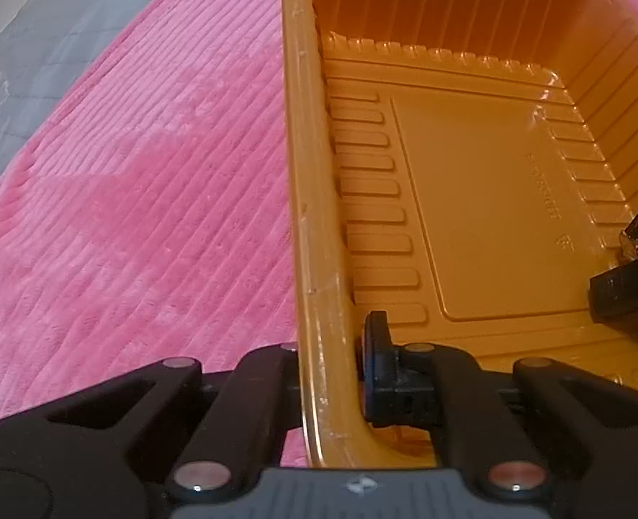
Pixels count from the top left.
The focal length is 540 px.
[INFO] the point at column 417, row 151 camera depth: 231 millimetres
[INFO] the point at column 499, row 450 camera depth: 68 millimetres
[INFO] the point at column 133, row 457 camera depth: 69 millimetres
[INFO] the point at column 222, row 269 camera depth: 318 millimetres
